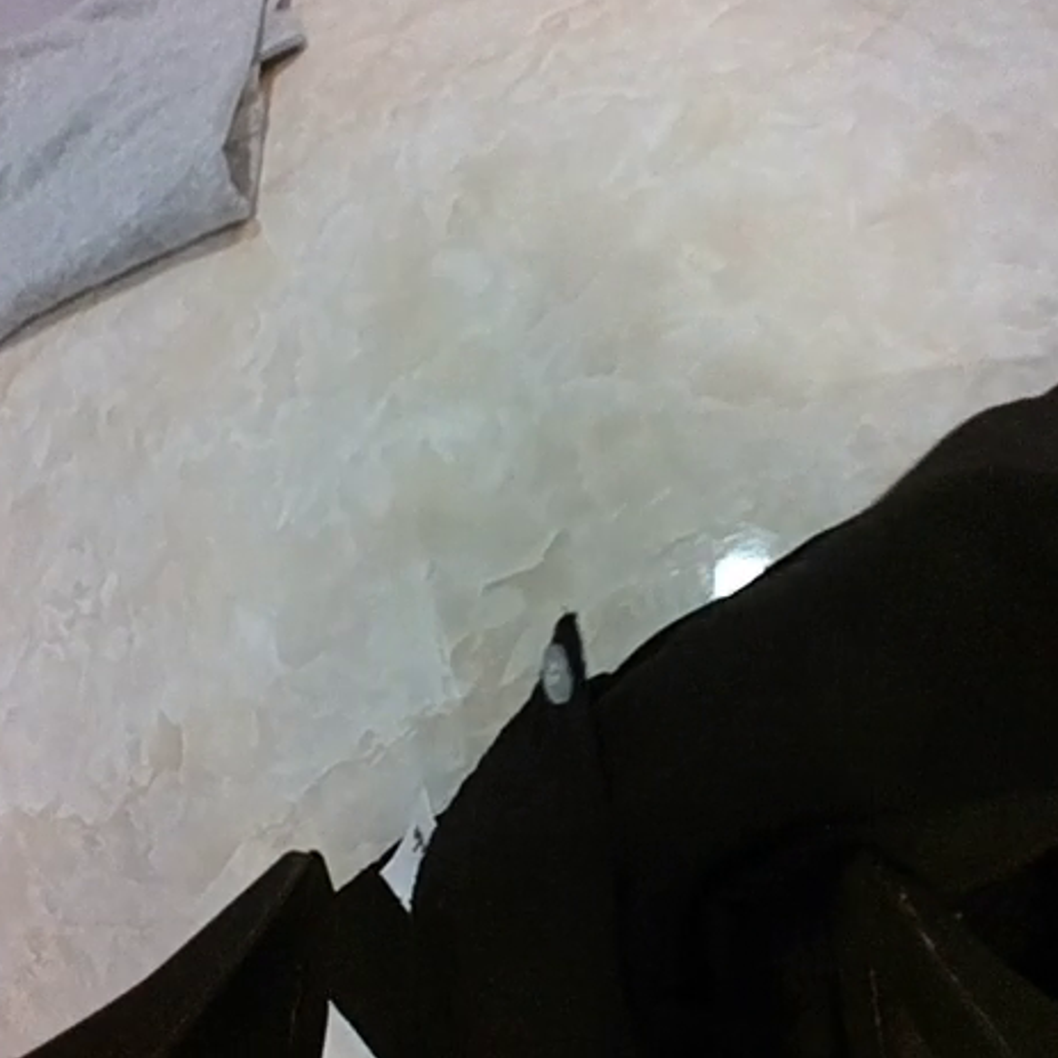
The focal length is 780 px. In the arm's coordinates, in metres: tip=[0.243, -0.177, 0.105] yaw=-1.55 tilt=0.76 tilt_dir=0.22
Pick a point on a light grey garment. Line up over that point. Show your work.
Light grey garment: pixel (117, 133)
Going straight down, the gripper lands at: (657, 821)
Offset right in the image ~ -0.235 m
Offset up in the image ~ 0.271 m
Image right, in the arm's axes = (cos(yaw), sin(yaw)) = (cos(-1.55), sin(-1.55)) = (0.021, -1.000)
Image up, in the arm's axes = (-sin(yaw), cos(yaw)) = (1.000, 0.021)
Move = offset right * image right + offset up * image up = -0.235 * (0.021, -1.000) + 0.271 * (1.000, 0.021) = (0.266, 0.241) m
Target = tip + move = (0.243, -0.177) + (0.266, 0.241) = (0.509, 0.064) m
Length of the move = sqrt(0.266**2 + 0.241**2) = 0.359 m
Already lined up (within 0.02 m)? 0.359 >= 0.02, so no
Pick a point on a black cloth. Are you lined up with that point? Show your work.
Black cloth: pixel (848, 894)
Going straight down, the gripper lands at: (657, 821)
Offset right in the image ~ 0.035 m
Offset up in the image ~ 0.000 m
Image right, in the arm's axes = (cos(yaw), sin(yaw)) = (cos(-1.55), sin(-1.55)) = (0.021, -1.000)
Image up, in the arm's axes = (-sin(yaw), cos(yaw)) = (1.000, 0.021)
Move = offset right * image right + offset up * image up = 0.035 * (0.021, -1.000) + 0.000 * (1.000, 0.021) = (0.001, -0.035) m
Target = tip + move = (0.243, -0.177) + (0.001, -0.035) = (0.244, -0.212) m
Length of the move = sqrt(0.001**2 + (-0.035)**2) = 0.035 m
Lined up (within 0.02 m)? 0.035 >= 0.02, so no
